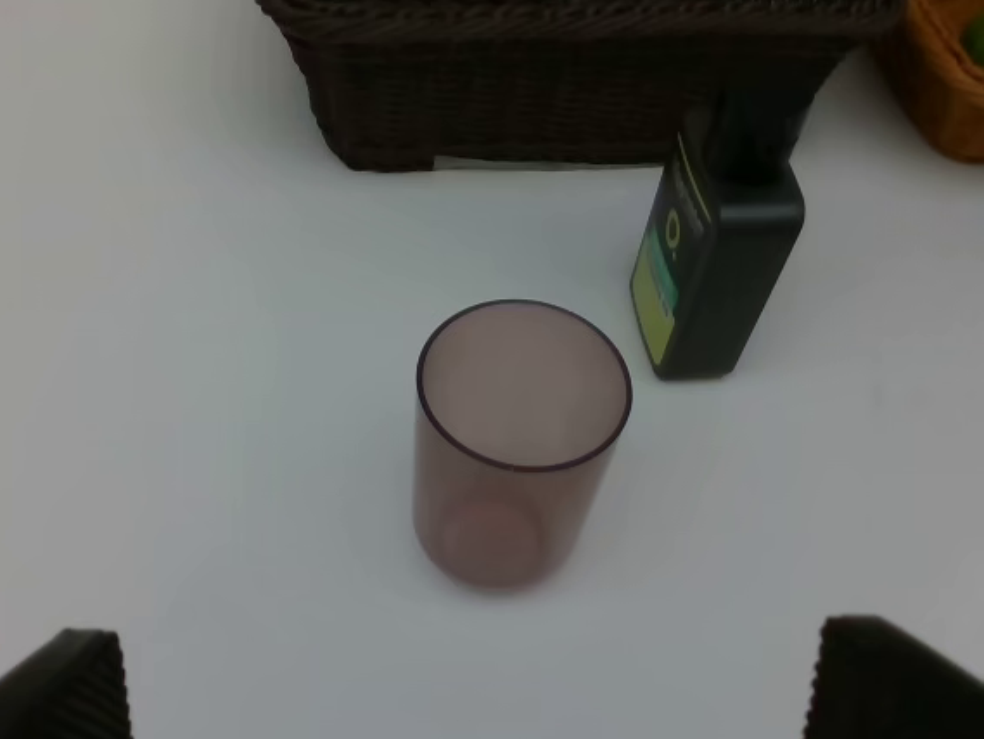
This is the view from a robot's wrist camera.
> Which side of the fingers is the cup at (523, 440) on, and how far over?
right: 30 mm
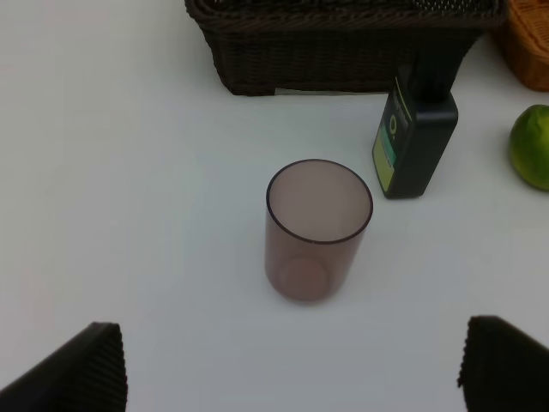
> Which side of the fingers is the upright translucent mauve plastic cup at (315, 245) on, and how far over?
right: 20 mm
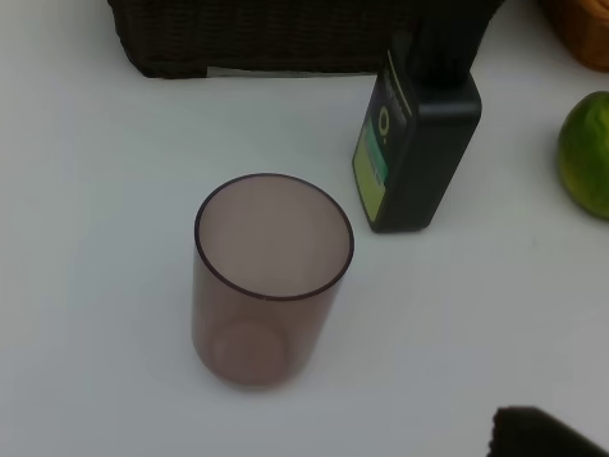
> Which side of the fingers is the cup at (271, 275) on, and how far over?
right: 30 mm
